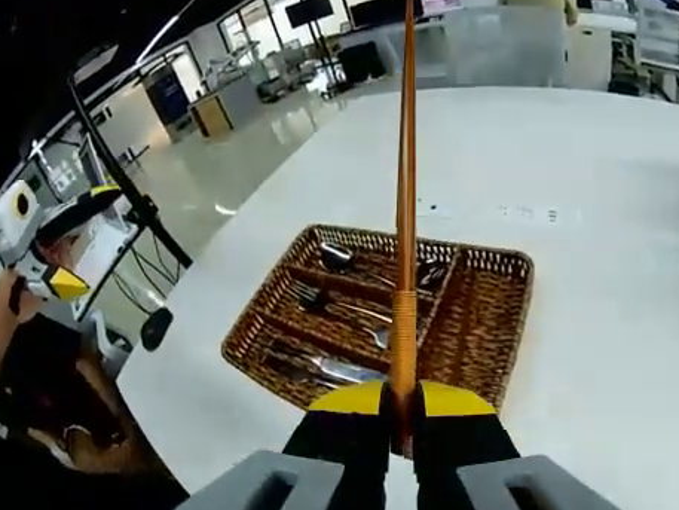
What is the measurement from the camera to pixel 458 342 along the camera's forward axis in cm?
33.1

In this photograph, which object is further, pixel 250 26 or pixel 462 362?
pixel 250 26

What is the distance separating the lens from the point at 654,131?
0.41m

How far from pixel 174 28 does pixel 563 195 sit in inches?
279.97

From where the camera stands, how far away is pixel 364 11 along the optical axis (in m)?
3.77

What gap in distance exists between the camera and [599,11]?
196.6 centimetres

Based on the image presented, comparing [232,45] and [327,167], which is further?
[232,45]

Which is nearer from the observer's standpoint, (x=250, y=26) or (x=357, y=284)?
(x=357, y=284)

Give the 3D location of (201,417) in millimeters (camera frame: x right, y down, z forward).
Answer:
(-220, 242, 399)

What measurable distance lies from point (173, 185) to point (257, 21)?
372.2cm

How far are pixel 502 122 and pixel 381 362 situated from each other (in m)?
0.62

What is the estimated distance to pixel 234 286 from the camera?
57.7 centimetres

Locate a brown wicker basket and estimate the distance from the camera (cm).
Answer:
[492,326], 32.7 cm

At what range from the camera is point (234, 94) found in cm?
445.3

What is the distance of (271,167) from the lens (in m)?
3.08

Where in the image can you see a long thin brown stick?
(406,162)

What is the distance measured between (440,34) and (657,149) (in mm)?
1387

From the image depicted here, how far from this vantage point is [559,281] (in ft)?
1.08

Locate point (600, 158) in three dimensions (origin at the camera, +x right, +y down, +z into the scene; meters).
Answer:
(0.494, -0.187, 0.427)
